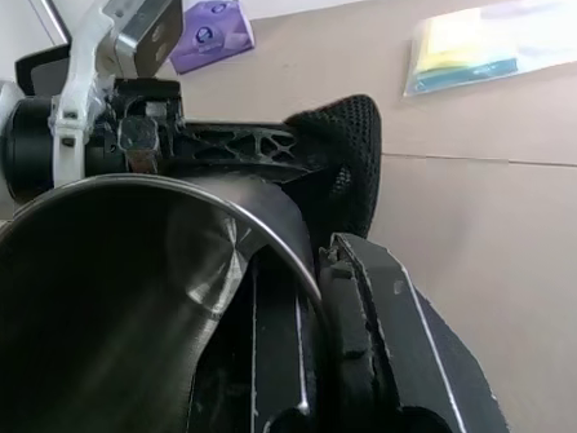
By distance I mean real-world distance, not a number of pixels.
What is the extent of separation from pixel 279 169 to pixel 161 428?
0.128 m

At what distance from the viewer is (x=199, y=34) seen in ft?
2.218

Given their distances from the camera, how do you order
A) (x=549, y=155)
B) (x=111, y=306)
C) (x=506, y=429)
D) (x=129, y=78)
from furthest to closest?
(x=549, y=155) > (x=129, y=78) > (x=111, y=306) > (x=506, y=429)

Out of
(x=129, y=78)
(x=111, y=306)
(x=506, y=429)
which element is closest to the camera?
(x=506, y=429)

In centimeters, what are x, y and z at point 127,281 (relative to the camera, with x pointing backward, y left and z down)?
(-12.5, 4.0, 1.6)

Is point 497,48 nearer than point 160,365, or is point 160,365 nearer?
point 160,365

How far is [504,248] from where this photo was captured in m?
0.253

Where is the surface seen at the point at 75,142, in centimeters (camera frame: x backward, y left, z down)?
(-19.7, 8.5, -2.9)

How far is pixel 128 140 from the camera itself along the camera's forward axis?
199 mm

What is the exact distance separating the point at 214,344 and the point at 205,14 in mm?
676

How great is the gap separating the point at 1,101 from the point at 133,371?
15.4 cm

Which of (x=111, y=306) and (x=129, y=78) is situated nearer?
(x=111, y=306)

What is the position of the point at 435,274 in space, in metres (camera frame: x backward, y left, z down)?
(-0.253, -0.071, 0.028)

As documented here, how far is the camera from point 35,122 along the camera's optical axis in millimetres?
209

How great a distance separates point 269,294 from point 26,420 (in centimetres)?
5.3

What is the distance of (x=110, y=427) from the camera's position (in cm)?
10.0

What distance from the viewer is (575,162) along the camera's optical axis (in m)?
0.285

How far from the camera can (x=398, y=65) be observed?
47.5cm

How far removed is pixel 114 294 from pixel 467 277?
178 mm

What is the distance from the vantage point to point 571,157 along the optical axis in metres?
0.291

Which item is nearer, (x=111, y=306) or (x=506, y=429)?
(x=506, y=429)

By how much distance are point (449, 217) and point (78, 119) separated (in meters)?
0.197

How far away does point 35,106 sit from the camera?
213mm
